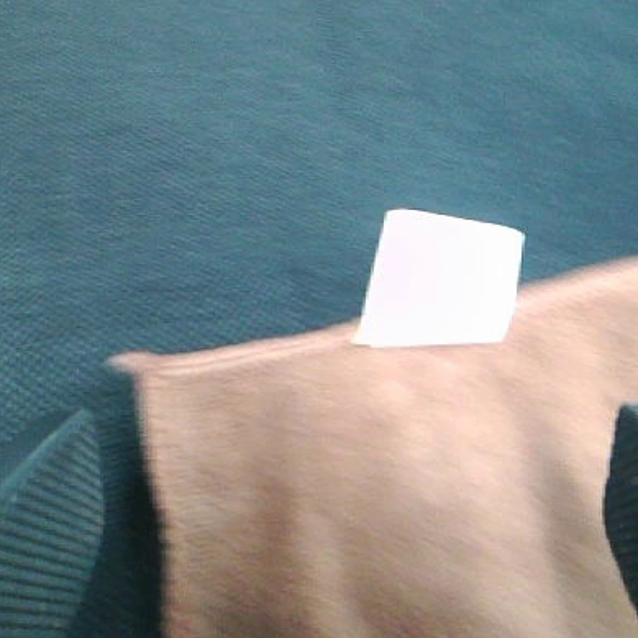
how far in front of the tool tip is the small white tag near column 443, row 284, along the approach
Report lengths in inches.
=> approximately 3.7 in
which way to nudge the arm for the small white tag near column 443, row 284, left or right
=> right
